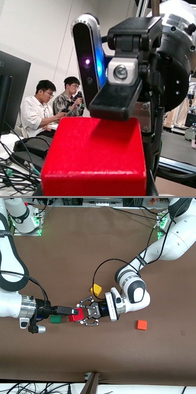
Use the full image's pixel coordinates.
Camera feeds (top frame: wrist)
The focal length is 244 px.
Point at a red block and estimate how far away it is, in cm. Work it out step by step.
Location: (93, 182)
Edges: (41, 177), (146, 177)
Apparent size = 146 - 41 = 105 px
Actual size ~ 4.6 cm
Depth = focal length * actual size / apparent size = 244 * 4.6 / 105 = 10.7 cm
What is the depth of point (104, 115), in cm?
13.1
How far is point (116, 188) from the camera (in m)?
0.11
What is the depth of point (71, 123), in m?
0.14
